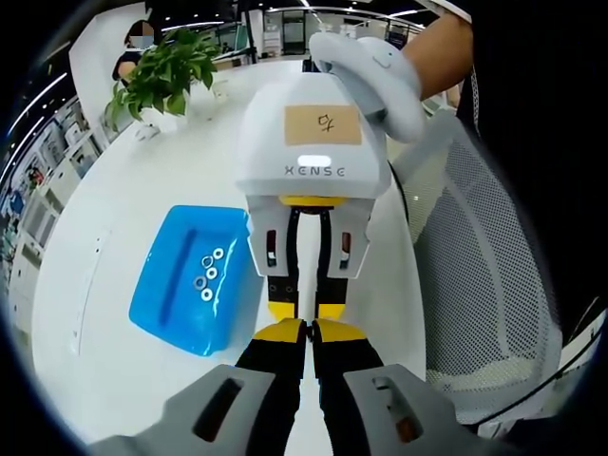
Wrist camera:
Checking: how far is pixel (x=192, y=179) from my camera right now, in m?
0.34 m

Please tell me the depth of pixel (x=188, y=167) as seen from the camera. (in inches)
14 in

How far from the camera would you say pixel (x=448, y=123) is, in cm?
23 cm

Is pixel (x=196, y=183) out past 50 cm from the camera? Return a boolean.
false

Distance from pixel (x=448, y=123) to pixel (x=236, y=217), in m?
0.35 m

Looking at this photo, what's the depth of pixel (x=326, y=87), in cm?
6 cm

